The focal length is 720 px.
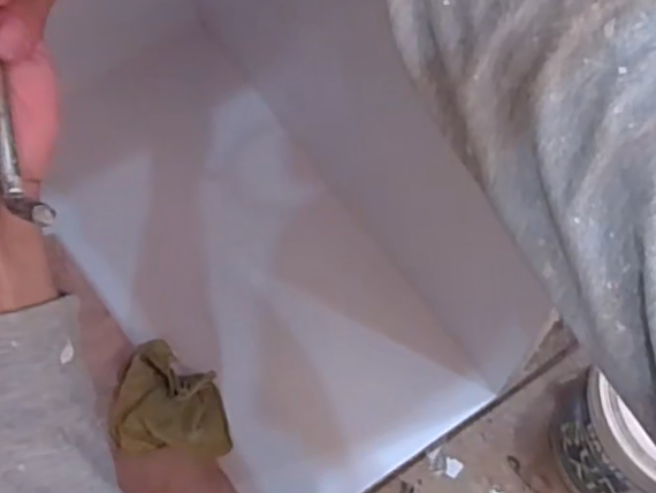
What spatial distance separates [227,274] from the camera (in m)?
0.778

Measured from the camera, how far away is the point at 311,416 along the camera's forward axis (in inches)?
27.57

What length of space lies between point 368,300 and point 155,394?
0.775ft

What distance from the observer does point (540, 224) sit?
250 mm

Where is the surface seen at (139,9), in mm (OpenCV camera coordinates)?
(-235, -294, 911)

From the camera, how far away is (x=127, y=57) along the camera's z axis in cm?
90.4

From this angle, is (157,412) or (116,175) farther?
(116,175)

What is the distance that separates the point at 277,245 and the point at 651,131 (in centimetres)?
60.2

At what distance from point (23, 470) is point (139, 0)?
2.494 feet

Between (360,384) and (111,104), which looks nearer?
(360,384)

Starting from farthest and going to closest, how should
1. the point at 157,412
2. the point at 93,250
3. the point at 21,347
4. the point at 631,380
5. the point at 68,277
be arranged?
the point at 93,250, the point at 68,277, the point at 157,412, the point at 21,347, the point at 631,380

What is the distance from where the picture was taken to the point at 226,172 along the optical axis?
0.831 m

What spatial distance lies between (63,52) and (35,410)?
2.319ft

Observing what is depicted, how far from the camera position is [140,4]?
0.911 meters

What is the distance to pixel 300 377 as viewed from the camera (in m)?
0.721

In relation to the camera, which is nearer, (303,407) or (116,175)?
(303,407)

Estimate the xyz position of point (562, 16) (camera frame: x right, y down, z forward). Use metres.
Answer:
(0.071, -0.070, 0.223)

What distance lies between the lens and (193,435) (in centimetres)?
67.1

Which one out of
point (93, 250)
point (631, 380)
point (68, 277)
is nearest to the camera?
point (631, 380)

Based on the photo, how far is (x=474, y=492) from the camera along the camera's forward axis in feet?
2.468

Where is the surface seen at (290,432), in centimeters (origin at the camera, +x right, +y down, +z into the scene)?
(-3.7, 18.2, 69.4)

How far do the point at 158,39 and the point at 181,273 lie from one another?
32.2 centimetres

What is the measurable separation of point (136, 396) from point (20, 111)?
0.471m
